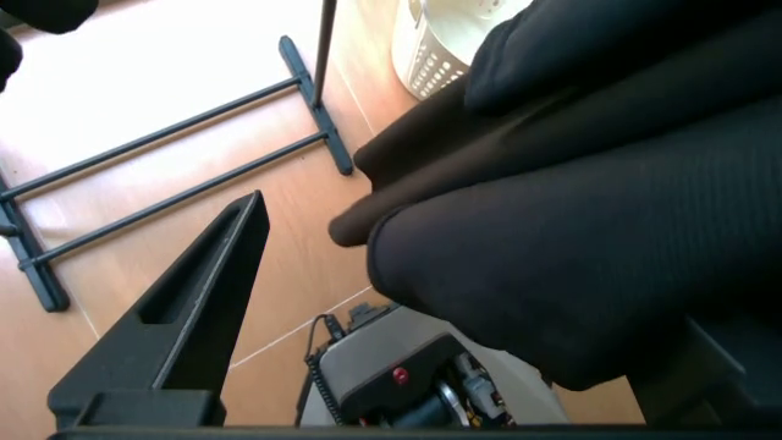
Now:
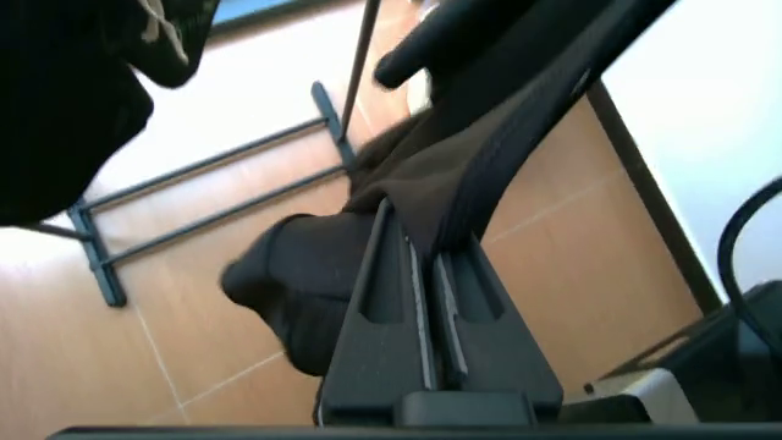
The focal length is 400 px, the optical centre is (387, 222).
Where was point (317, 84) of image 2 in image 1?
[285, 39]
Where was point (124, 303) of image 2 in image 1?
[66, 307]
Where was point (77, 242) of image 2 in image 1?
[2, 238]
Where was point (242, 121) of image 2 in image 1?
[197, 85]
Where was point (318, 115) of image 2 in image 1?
[288, 76]
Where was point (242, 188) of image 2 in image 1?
[201, 166]
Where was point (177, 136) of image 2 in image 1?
[118, 105]
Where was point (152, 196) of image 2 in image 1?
[92, 178]
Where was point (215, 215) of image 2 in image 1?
[171, 199]
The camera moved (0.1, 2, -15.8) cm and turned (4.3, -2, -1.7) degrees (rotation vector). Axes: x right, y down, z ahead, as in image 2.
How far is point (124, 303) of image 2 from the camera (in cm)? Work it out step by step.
In image 1: (66, 307)
Lens distortion: small
With the camera's turn undone = (66, 307) rotated by (-4.3, 2, 1.7) degrees = (80, 327)
Disparity in x = 80 - 124 = -44 px
Pixels from centre = 80 - 387 = -307 px
Depth = (focal length * move right - pixels from centre * move ahead) / disparity = (400 * 0.1 - (-307) * (-15.8)) / (-44) = (40 - 4850.6) / (-44) = -4810.6 / (-44) = 109.3 cm
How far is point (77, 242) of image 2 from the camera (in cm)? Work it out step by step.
In image 1: (2, 238)
Lens distortion: small
With the camera's turn undone = (2, 238) rotated by (-4.3, 2, 1.7) degrees = (26, 256)
Disparity in x = 26 - 77 = -51 px
Pixels from centre = 26 - 387 = -361 px
Depth = (focal length * move right - pixels from centre * move ahead) / disparity = (400 * 0.1 - (-361) * (-15.8)) / (-51) = (40 - 5703.8) / (-51) = -5663.8 / (-51) = 111.1 cm
